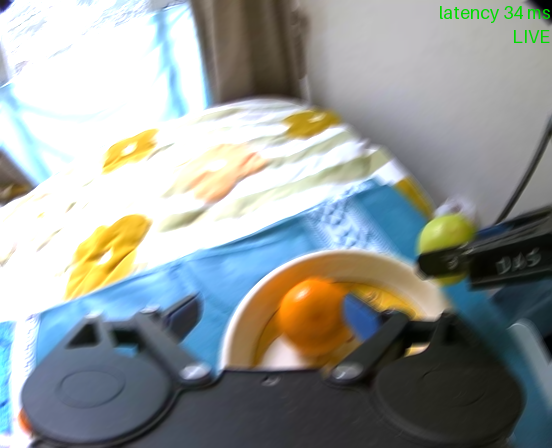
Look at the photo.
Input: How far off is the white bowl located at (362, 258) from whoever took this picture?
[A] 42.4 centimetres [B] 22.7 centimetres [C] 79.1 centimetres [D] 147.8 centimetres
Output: B
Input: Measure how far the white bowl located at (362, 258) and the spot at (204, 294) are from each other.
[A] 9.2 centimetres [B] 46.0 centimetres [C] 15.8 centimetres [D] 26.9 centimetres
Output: C
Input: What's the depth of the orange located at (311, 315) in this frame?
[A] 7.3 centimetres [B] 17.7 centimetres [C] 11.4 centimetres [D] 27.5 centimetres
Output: B
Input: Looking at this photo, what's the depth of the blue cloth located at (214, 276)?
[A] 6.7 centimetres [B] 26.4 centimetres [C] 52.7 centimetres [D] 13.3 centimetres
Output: B
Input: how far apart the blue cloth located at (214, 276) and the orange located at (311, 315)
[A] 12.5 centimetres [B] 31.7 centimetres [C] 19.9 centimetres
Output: A
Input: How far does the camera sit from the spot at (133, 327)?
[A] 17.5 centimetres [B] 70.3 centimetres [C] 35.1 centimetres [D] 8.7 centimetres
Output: D
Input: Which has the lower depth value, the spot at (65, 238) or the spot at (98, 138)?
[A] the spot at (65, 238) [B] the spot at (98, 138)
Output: A
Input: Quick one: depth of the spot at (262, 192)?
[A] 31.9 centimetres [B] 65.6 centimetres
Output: B
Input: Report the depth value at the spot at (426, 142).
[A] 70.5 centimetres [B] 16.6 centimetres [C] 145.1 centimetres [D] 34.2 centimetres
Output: A
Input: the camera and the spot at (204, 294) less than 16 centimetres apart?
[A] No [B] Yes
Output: A
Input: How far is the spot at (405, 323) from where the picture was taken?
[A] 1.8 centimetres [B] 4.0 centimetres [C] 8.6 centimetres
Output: C
